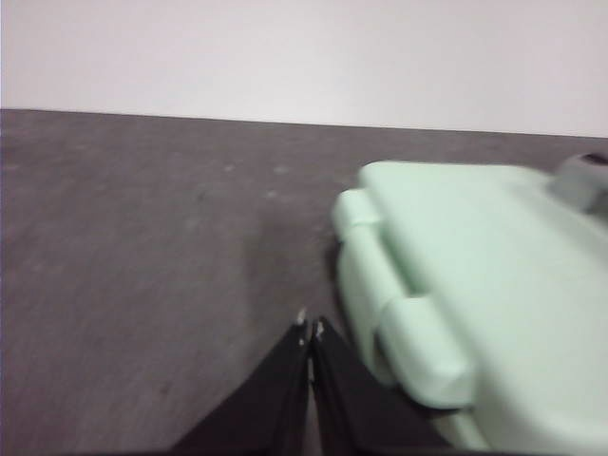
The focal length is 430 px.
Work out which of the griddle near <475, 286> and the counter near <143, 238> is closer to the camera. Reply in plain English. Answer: The griddle is closer to the camera.
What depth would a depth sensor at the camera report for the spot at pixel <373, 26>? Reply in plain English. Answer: I'd say 662 mm.
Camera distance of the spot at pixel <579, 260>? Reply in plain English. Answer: 246 mm.
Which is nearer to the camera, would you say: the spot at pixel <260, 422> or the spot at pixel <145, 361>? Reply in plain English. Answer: Pretty sure it's the spot at pixel <260, 422>.
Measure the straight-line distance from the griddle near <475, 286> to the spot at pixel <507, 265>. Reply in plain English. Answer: Roughly 32 mm.
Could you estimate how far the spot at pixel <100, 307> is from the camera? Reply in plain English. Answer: Somewhere near 303 mm.
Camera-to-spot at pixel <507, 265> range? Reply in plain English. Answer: Its depth is about 235 mm.
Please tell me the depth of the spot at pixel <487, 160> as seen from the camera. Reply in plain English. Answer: That's 629 mm.
